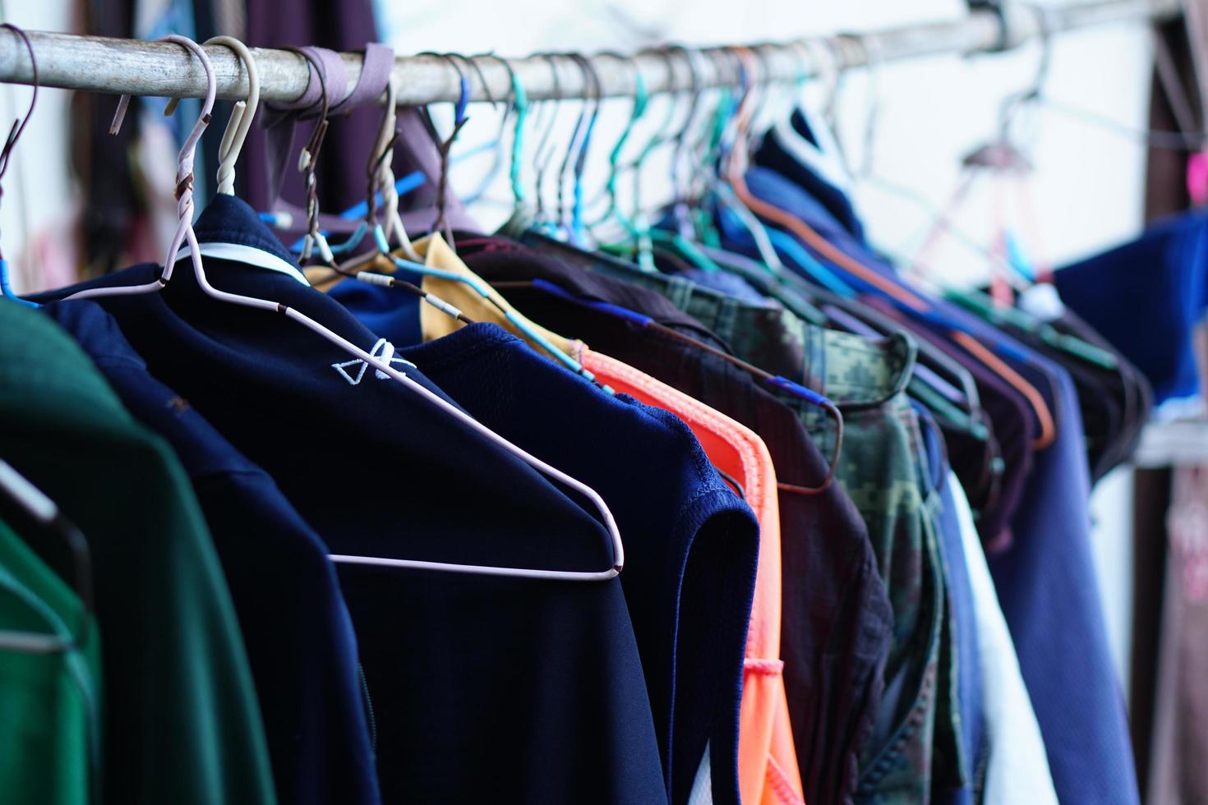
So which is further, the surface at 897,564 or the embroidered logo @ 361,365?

The surface at 897,564 is deeper.

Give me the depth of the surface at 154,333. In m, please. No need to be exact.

Looks like 0.85 m.

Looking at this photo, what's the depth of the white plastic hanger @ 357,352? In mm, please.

822 mm.

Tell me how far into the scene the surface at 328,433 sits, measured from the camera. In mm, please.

Depth: 846 mm.

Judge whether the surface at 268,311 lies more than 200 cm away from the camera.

No.

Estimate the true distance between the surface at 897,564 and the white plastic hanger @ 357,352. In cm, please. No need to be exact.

Around 39 cm, point to point.

